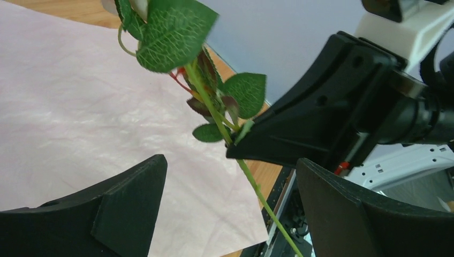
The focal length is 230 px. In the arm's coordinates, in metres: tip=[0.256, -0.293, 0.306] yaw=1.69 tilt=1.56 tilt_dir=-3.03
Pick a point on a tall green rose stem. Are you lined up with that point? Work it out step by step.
Tall green rose stem: pixel (210, 104)
Going straight down, the gripper lands at: (136, 247)
Offset right in the picture: about -0.020 m, ignoring height (the point only appears right of the landing spot because of the viewpoint)
Offset up in the picture: about 0.033 m
Picture right, in the arm's axes = (cos(yaw), sin(yaw)) = (cos(1.69), sin(1.69)) = (-0.119, 0.993)
Picture up, in the arm's axes = (-sin(yaw), cos(yaw)) = (-0.993, -0.119)
Move = offset right * picture right + offset up * picture up = -0.020 * (-0.119, 0.993) + 0.033 * (-0.993, -0.119) = (-0.030, -0.024) m
Target = tip + move = (0.256, -0.293) + (-0.030, -0.024) = (0.226, -0.317) m
Distance to move = sqrt((-0.030)^2 + (-0.024)^2) = 0.038 m
Lined up (within 0.02 m)? 0.038 >= 0.02, so no
